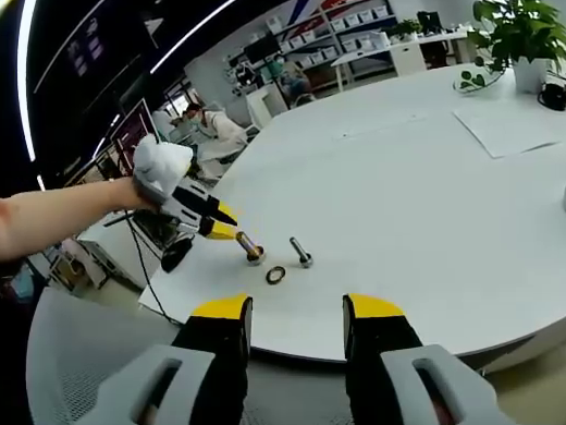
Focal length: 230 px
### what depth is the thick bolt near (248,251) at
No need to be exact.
40 centimetres.

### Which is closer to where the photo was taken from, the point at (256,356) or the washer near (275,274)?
The point at (256,356).

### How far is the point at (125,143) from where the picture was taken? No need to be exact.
75 centimetres.

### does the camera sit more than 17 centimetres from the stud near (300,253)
Yes.

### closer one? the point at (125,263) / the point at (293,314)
The point at (293,314).

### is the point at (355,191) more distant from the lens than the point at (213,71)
No.

